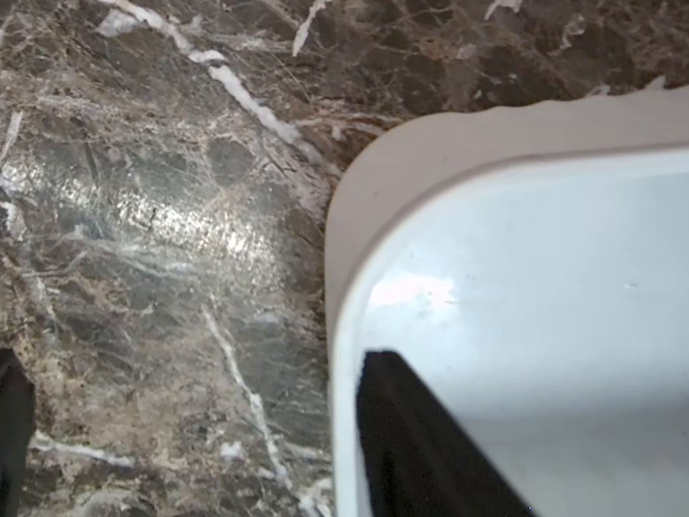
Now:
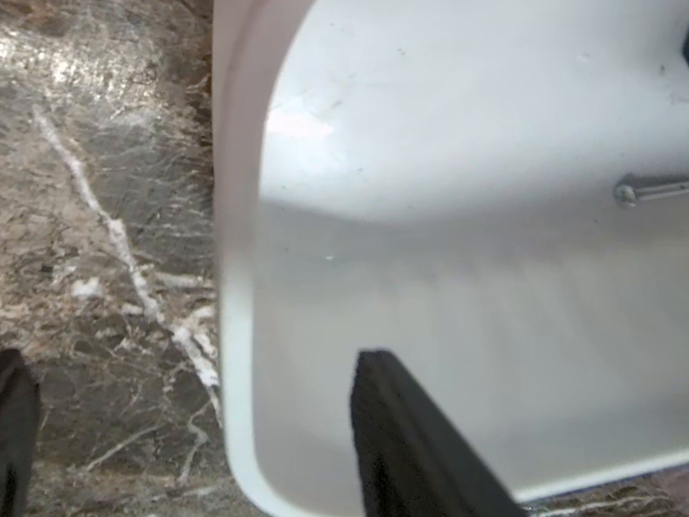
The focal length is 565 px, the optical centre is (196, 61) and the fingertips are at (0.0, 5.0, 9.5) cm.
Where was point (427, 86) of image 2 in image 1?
[497, 304]
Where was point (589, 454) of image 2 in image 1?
out of view
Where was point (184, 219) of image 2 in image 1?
[307, 399]
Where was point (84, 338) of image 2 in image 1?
[227, 494]
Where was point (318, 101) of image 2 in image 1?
[408, 311]
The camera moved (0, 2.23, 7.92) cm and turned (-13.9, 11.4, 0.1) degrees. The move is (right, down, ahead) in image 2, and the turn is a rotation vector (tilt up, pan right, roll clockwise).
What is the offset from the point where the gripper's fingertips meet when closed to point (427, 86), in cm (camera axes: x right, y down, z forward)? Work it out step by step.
Match in image 1: (497, 304)
Lens distortion: small
With the camera's turn undone = (497, 304) rotated by (13.9, -11.4, -0.1) degrees = (351, 142)
Disparity in x = 351 − 427 = -76 px
Pixels from centre = 351 − 196 = 155 px
Depth = (focal length × move right − pixels from centre × move ahead) ÷ disparity = (565 × 0 − 155 × 7.92) ÷ (-76) = (0 − 1227.6) ÷ (-76) = -1227.6 ÷ (-76) = 16.2 cm
Right of the camera = (x − centre x) × depth ÷ focal length = (427 − 196) × 16.2 ÷ 565 = 6.6 cm
Down from the camera = (y − centre y) × depth ÷ focal length = (86 − 61) × 16.2 ÷ 565 = 0.7 cm
From the fingertips = (right, down, depth) − fingertips = (6.6, 0.7, 16.2) − (0.0, 5.0, 9.5) = (6.6, -4.3, 6.7) cm
Between the fingers? no
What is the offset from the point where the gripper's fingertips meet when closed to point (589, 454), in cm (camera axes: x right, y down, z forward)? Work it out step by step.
Match in image 1: out of view, so can't triangulate
Depth ≈ 15.3 cm
Right of the camera ≈ 10.7 cm
Down from the camera ≈ 10.0 cm
From the fingertips = (right, down, depth) − fingertips = (10.7, 10.0, 15.3) − (0.0, 5.0, 9.5) = (10.7, 5.0, 5.8) cm
Between the fingers? no
